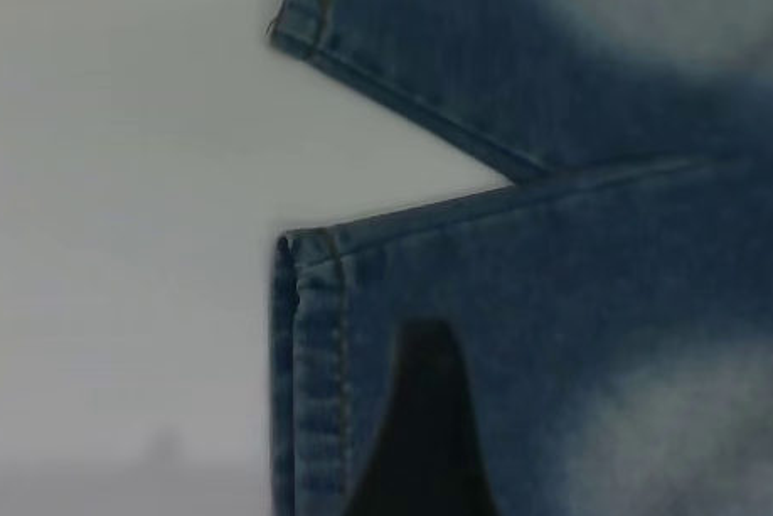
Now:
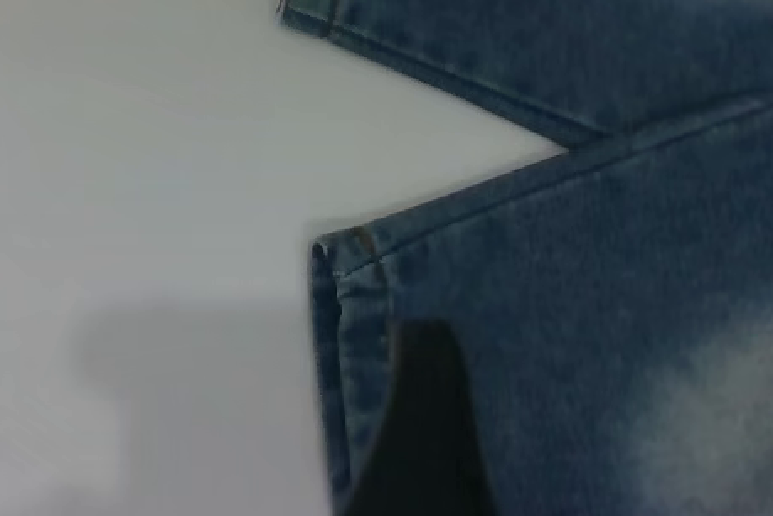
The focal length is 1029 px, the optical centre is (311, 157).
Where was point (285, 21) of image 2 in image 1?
[272, 40]
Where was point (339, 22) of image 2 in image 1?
[322, 47]
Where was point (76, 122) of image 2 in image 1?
[60, 111]
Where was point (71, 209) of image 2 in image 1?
[44, 190]
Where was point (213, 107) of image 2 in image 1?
[191, 114]
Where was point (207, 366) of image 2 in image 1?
[159, 350]
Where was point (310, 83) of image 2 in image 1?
[285, 105]
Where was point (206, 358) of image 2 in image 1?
[158, 342]
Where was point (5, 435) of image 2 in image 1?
out of view
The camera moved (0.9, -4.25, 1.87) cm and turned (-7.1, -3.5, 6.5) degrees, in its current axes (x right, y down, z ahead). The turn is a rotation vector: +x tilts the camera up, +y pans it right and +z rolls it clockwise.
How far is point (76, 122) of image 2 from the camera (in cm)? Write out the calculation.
In image 1: (60, 111)
Lens distortion: small
Without the rotation = (60, 111) rotated by (7.1, 3.5, -6.5) degrees = (112, 9)
Shift in y = 9 − 122 = -113 px
Pixels from centre = 9 − 157 = -148 px
Depth = (focal length × move down − pixels from centre × move ahead) ÷ shift = (1029 × (-4.25) − (-148) × 1.87) ÷ (-113) = (-4373.25 − (-276.76)) ÷ (-113) = -4096.49 ÷ (-113) = 36.3 cm
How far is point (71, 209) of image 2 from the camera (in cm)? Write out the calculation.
In image 1: (44, 190)
Lens distortion: small
Without the rotation = (44, 190) rotated by (7.1, 3.5, -6.5) degrees = (108, 89)
Shift in y = 89 − 209 = -120 px
Pixels from centre = 89 − 157 = -68 px
Depth = (focal length × move down − pixels from centre × move ahead) ÷ shift = (1029 × (-4.25) − (-68) × 1.87) ÷ (-120) = (-4373.25 − (-127.16)) ÷ (-120) = -4246.09 ÷ (-120) = 35.4 cm
